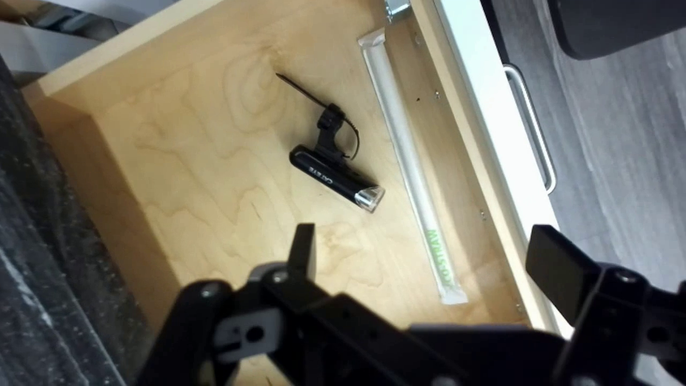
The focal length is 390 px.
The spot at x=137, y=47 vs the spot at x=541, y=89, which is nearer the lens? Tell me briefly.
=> The spot at x=137, y=47 is nearer.
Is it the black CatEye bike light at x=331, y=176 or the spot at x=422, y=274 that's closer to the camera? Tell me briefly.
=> The closer one is the black CatEye bike light at x=331, y=176.
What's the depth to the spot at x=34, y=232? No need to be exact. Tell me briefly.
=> It's roughly 0.23 m from the lens.
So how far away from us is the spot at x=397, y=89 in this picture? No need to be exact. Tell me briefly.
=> Approximately 0.33 m.
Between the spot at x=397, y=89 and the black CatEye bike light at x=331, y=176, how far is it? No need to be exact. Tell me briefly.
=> About 0.09 m.
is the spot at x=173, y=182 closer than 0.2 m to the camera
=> no
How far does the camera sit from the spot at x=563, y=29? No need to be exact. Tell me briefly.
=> Estimated at 0.27 m.
